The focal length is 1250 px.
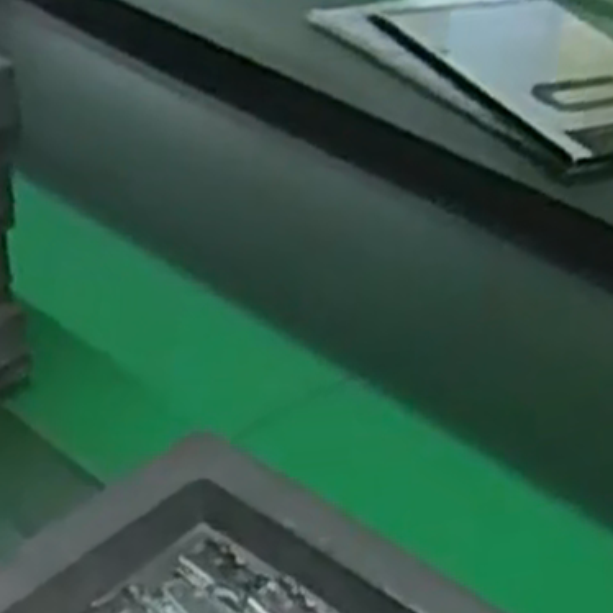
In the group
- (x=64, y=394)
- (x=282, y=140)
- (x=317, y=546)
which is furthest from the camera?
(x=282, y=140)

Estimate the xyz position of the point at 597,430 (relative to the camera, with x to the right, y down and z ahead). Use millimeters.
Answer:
(149, 63, 634)

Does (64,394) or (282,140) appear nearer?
(64,394)

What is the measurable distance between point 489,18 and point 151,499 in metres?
0.636

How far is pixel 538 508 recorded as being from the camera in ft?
1.642

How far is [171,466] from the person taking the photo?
0.422 meters

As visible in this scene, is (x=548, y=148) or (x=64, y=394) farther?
(x=548, y=148)

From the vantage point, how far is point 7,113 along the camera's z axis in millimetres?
463

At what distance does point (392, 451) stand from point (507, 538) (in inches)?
2.41

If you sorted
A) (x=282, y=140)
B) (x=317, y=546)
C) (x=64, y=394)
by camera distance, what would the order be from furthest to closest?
(x=282, y=140)
(x=64, y=394)
(x=317, y=546)

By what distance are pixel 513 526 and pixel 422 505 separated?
1.55 inches

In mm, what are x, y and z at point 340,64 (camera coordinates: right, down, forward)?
(23, -160, 862)

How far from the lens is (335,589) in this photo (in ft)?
1.319

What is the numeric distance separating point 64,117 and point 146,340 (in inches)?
10.94

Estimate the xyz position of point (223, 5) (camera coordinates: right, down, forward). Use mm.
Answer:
(-76, -276, 1200)

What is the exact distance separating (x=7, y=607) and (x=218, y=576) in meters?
0.072

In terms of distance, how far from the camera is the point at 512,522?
500mm

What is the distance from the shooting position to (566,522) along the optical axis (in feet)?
1.623

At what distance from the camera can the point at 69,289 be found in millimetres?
579

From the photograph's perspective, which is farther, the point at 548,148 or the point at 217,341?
the point at 548,148

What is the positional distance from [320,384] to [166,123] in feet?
0.971

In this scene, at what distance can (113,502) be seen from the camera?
0.409 metres

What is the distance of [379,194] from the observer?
74.2 cm
